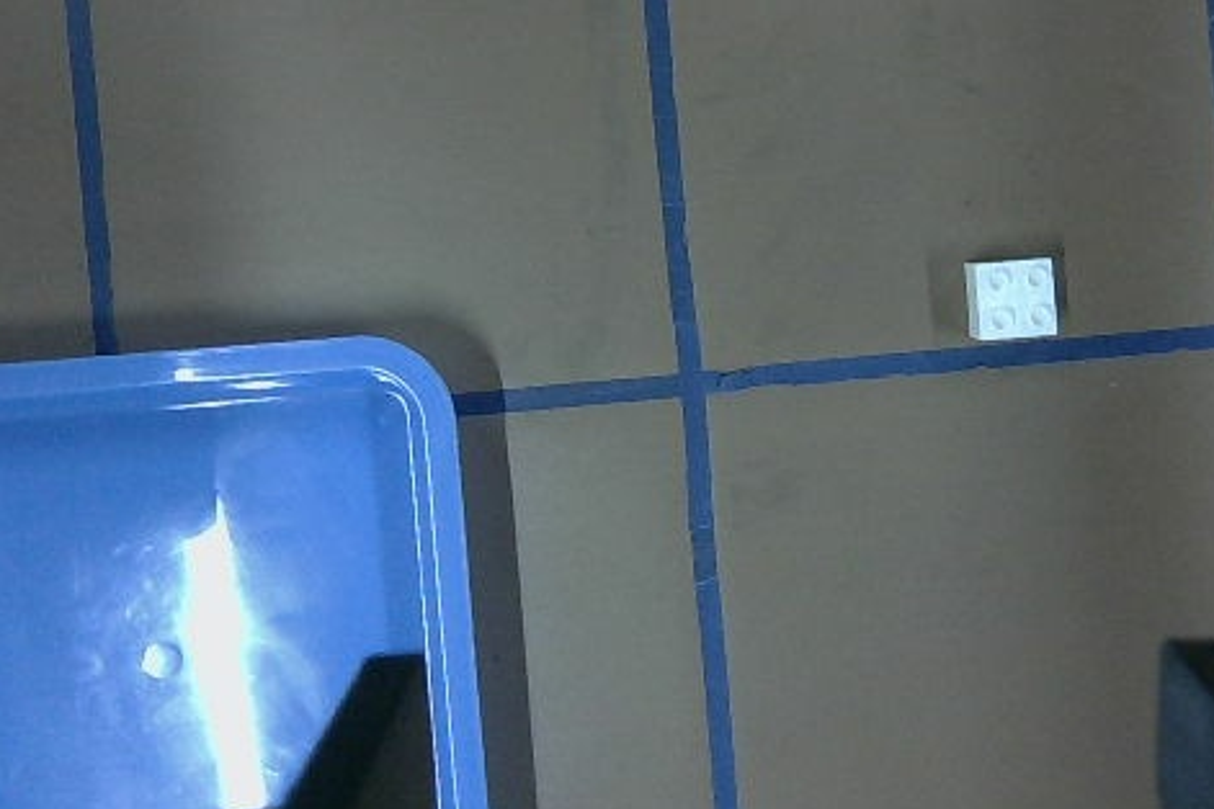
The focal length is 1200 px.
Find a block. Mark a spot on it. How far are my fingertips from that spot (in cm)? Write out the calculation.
Where the fingertips would meet: at (786, 673), depth ≈ 16.0 cm
Block: at (1011, 292), depth ≈ 49.4 cm
Forward = object depth - fingertip depth = 49.4 - 16.0 = 33.4 cm
Right of the fingertips ≈ 11.7 cm
Down from the fingertips ≈ -3.7 cm
Total distance = √(forward² + right² + down²) = √(33.4² + 11.7² + (-3.7)²) = 35.6 cm
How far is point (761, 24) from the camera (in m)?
0.510
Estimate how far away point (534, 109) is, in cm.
50.9
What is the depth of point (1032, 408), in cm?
51.3
